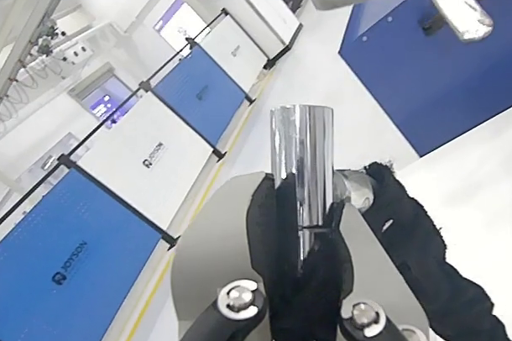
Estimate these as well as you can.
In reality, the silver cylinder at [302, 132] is 17 mm wide.
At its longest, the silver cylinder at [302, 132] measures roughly 47 mm.
